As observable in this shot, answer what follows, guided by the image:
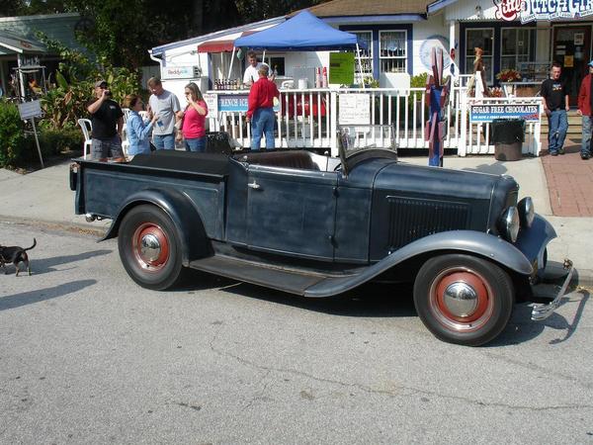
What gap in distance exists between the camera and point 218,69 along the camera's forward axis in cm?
1856

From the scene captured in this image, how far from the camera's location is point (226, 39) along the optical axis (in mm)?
17203

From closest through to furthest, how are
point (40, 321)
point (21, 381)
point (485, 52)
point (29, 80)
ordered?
1. point (21, 381)
2. point (40, 321)
3. point (485, 52)
4. point (29, 80)

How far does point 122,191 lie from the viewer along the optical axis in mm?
6523

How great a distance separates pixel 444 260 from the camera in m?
4.83

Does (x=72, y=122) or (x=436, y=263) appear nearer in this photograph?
(x=436, y=263)

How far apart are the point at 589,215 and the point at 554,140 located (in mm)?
4051

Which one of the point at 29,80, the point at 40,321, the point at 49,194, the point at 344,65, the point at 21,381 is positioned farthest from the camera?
the point at 29,80

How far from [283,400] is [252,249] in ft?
6.30

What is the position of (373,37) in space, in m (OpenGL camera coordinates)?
(2.06, 4.98, -18.19)

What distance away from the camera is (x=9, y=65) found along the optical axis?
2848 cm

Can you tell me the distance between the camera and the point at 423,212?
17.0 feet

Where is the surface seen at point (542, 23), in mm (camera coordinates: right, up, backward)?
(6137, 4976, -16906)

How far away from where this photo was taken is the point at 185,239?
5.87 meters

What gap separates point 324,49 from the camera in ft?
48.6

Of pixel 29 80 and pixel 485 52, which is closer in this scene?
pixel 485 52

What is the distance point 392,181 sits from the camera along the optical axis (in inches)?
208

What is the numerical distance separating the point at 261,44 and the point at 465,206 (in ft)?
32.1

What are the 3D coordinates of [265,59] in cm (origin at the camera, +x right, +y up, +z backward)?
(-87, 455, -1894)

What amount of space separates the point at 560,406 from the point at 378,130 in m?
2.97

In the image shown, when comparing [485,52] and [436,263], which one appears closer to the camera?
[436,263]

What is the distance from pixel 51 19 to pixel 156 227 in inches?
1018

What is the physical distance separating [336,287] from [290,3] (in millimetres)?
28187
